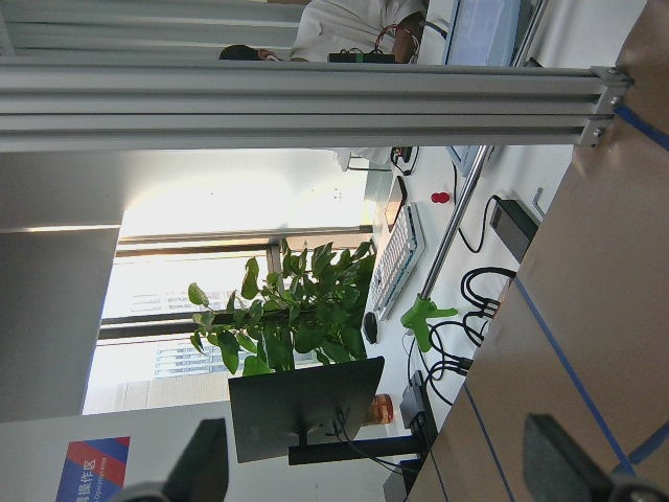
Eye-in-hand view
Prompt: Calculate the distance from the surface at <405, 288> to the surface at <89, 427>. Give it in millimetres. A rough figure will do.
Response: 2092 mm

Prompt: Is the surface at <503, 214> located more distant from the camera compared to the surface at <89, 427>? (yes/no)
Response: no

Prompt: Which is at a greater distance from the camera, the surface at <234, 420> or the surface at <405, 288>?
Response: the surface at <405, 288>

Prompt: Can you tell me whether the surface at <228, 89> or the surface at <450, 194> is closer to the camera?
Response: the surface at <228, 89>

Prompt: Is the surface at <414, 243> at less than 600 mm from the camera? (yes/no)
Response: no

